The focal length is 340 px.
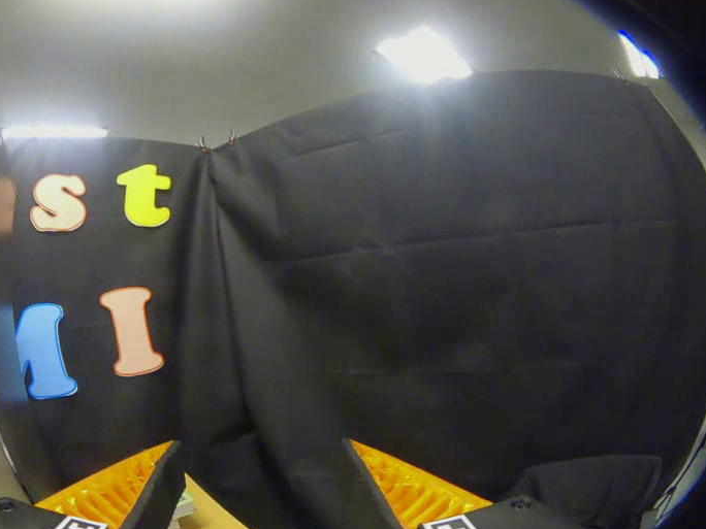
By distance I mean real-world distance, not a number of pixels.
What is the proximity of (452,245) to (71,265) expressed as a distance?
0.964 m

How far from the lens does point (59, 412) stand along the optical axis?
49.9cm

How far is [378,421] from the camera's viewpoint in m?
0.702

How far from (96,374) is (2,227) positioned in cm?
52.6

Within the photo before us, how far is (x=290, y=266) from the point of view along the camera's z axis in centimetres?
86.5

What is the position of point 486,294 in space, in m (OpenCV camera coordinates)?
(0.291, 0.061, 0.672)

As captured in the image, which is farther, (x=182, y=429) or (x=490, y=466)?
(x=182, y=429)

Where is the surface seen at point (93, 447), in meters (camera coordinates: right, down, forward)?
(-0.655, 0.540, 0.536)

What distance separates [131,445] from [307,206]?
2.991 feet

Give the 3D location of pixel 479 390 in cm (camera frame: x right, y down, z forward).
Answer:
(29.2, 28.8, 63.8)

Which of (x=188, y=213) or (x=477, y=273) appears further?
(x=188, y=213)

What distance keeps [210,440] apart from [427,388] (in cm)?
67.6

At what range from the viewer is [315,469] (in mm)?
721

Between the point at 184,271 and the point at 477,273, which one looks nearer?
the point at 477,273

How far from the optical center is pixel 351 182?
83.9cm

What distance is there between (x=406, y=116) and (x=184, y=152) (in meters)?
0.803

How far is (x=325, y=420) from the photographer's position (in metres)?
0.747

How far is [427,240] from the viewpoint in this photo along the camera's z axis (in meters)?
0.739

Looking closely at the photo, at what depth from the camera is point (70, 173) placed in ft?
2.264

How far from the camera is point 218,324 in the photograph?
0.918 meters

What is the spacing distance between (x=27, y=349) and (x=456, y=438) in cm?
107.3
